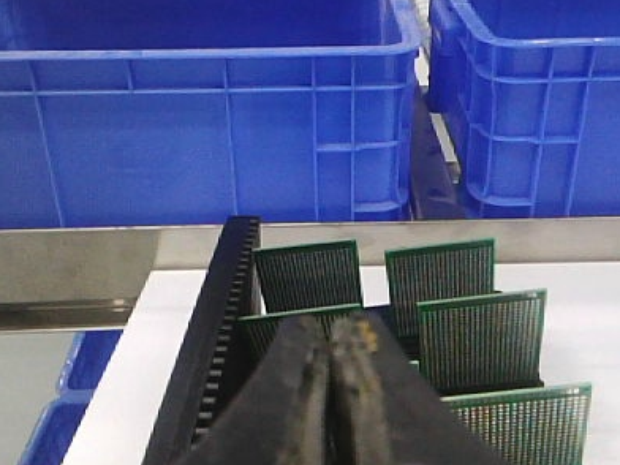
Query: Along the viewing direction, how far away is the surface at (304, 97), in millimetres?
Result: Approximately 550 millimetres.
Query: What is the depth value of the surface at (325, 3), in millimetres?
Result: Maybe 803 millimetres.
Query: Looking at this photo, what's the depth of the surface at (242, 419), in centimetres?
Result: Around 8.4 centimetres.
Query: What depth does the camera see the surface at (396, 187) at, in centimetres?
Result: About 59.3 centimetres.
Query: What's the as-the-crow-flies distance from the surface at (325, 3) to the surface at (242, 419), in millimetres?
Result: roughly 764 millimetres
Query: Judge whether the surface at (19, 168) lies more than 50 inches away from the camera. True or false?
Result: false
